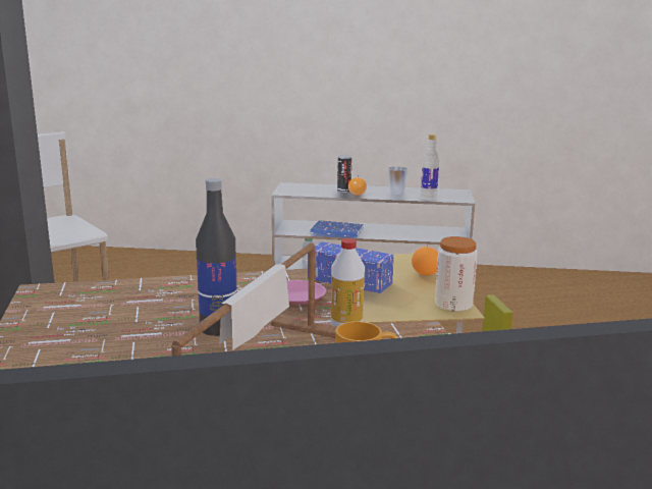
the camera and the bottle at <347, 285> less than 1.8 meters apart?
Yes.
the camera and the surface at <219, 193> less than 2 meters apart?
Yes.
the camera and the jar at <455, 273> less than 4 meters apart?
Yes.
the camera and the surface at <281, 240> less than 4.9 meters apart?
Yes.
the camera and the surface at <201, 304> less than 1 meter apart?
No.
